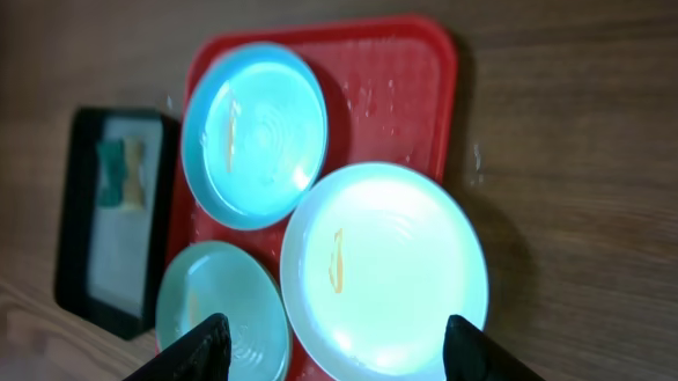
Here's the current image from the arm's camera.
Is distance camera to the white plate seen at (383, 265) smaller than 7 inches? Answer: No
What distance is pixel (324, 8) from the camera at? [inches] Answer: Approximately 14.4 inches
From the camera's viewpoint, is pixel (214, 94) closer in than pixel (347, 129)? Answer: No
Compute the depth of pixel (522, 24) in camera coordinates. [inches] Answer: Approximately 11.3 inches
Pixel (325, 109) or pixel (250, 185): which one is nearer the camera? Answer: Pixel (325, 109)
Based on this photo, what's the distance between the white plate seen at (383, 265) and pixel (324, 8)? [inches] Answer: Approximately 9.9 inches
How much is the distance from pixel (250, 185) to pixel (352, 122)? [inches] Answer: Approximately 5.0 inches
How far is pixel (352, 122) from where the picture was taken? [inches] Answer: Approximately 13.5 inches
